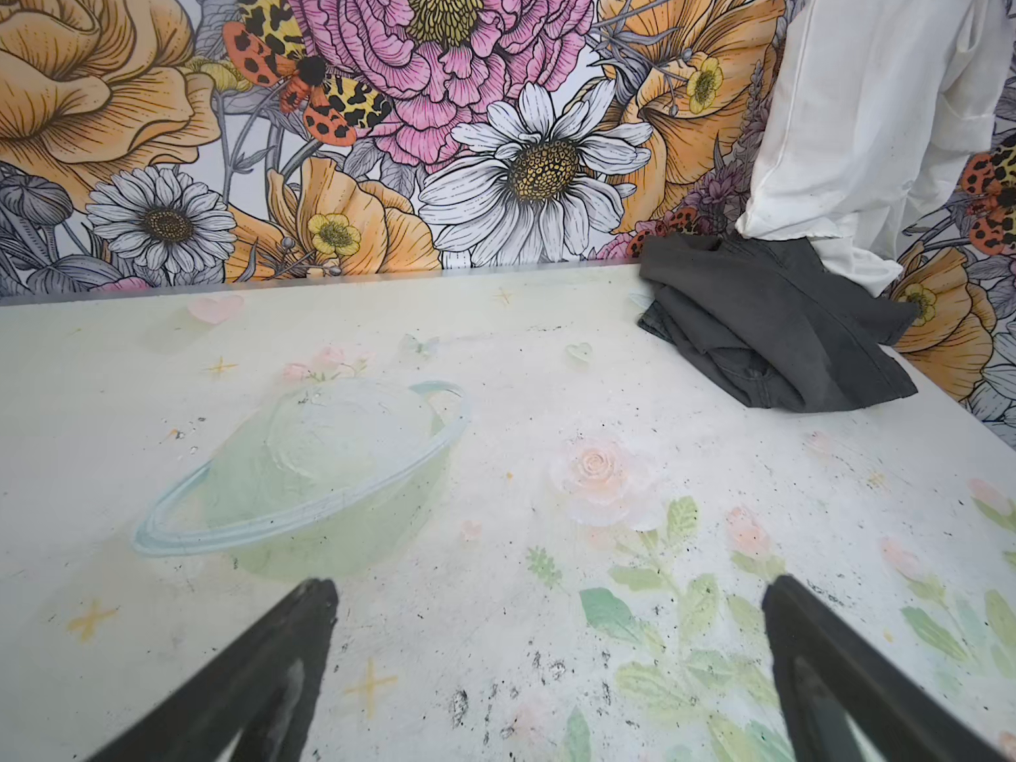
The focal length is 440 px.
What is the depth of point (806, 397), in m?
0.51
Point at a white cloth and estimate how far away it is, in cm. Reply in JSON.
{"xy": [896, 43], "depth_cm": 46.1}
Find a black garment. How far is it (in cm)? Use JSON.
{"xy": [773, 325], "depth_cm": 54.6}
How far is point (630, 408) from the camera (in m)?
0.51
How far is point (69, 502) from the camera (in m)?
0.34
